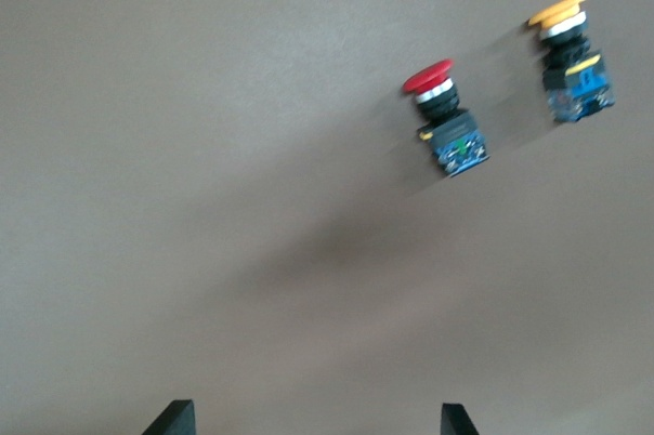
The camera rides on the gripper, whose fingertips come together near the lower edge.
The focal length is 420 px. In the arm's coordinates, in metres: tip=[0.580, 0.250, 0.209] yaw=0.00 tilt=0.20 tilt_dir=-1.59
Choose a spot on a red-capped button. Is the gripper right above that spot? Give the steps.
Red-capped button: at (431, 76)
Where the gripper would land: (334, 252)
Offset right in the image ≈ 0.073 m
Offset up in the image ≈ 0.139 m
Image right, in the arm's axes = (cos(yaw), sin(yaw)) = (cos(0.00), sin(0.00)) = (1.000, 0.000)
Image up, in the arm's axes = (-sin(yaw), cos(yaw)) = (0.000, 1.000)
Move = offset right * image right + offset up * image up = 0.073 * (1.000, 0.000) + 0.139 * (0.000, 1.000) = (0.073, 0.139) m
Target = tip + move = (0.580, 0.250) + (0.073, 0.139) = (0.653, 0.389) m
Distance to move = sqrt(0.073^2 + 0.139^2) = 0.157 m
Lined up (within 0.02 m)? 0.157 >= 0.02, so no
